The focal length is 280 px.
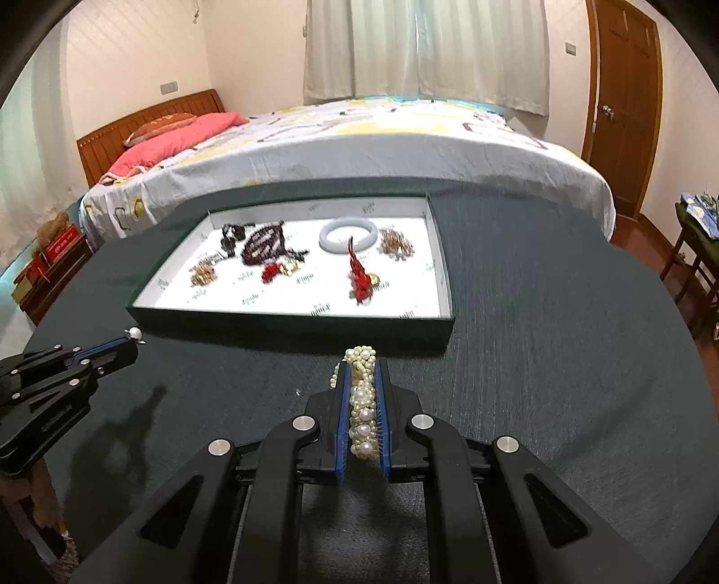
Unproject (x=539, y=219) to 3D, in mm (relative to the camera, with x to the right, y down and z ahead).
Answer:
(282, -131, 361)

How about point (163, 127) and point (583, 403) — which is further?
point (163, 127)

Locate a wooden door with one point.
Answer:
[624, 99]

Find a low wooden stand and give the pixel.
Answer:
(53, 271)

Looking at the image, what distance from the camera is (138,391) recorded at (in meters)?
0.180

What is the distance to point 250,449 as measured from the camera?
6.8 cm

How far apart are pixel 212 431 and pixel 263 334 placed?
8.7 centimetres

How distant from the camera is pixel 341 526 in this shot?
0.116 metres

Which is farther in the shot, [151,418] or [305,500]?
[151,418]

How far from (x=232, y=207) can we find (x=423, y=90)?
5.462 feet

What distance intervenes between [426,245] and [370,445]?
0.236 m

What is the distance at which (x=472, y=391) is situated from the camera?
0.173 meters

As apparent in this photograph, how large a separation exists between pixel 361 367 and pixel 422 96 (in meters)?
1.877

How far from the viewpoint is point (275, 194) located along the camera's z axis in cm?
48.7

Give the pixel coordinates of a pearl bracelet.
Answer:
(363, 413)

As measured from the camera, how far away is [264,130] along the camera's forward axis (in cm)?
84.9

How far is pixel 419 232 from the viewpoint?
0.312 metres

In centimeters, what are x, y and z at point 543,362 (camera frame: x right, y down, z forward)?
(14.2, 4.8, 18.0)

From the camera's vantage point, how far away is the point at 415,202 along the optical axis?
1.071 feet

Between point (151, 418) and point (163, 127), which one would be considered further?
point (163, 127)
